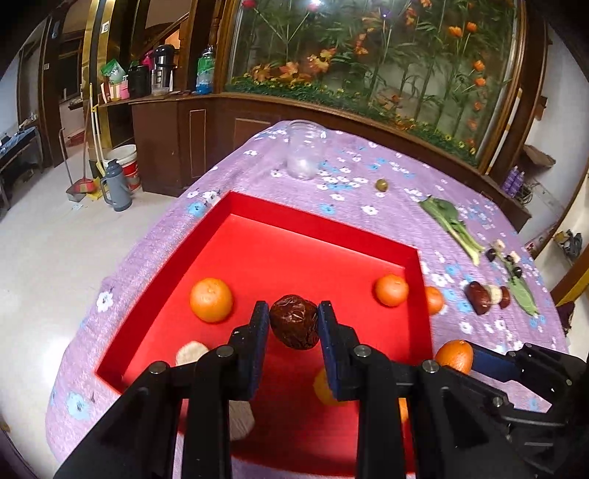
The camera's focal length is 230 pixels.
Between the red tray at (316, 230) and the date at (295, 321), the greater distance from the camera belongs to the red tray.
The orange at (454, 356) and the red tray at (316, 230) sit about 19 centimeters from each other.
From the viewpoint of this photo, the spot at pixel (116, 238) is 110 centimeters away.
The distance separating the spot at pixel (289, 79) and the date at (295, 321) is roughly 134 centimeters.
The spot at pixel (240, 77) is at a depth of 105 centimeters.
